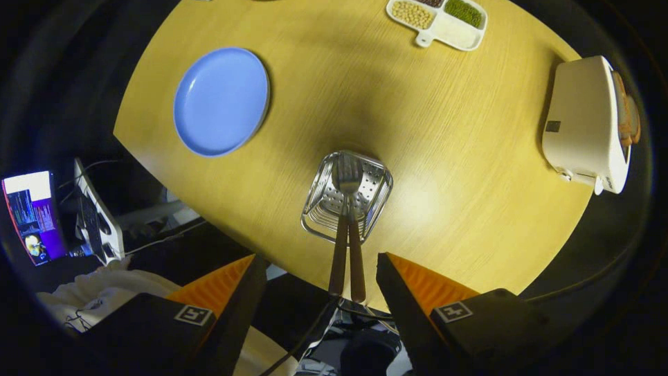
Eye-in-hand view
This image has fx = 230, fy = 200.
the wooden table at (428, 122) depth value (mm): 277
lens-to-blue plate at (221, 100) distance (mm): 320
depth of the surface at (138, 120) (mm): 373
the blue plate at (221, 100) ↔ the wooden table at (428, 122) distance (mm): 327
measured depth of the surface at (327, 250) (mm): 341
